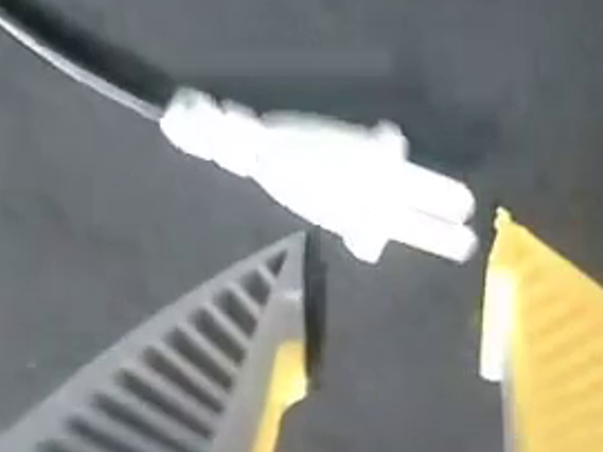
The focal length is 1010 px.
Question: What is the distance between the camera and pixel (381,303)? Reply in plain English.
Answer: 20.4 cm, roughly.

Question: is pixel (248,47) closer than 40 cm to the camera
Reply YES or NO.
Answer: YES

Question: Tell me if the white two-prong plug near (321,172) is nearer to the camera than 8 cm. Reply YES or NO.
Answer: NO

Question: is pixel (41,272) more distant from the lens than pixel (63,10)
Reply YES or NO.
Answer: YES

Question: Tell me the distance from the viewpoint to pixel (254,83). Reply in plain English.
Answer: 16.9 cm.

Question: Pixel (577,321) and pixel (87,344): how much farther off is the second one? Reply in plain English.
Answer: About 9.7 cm.

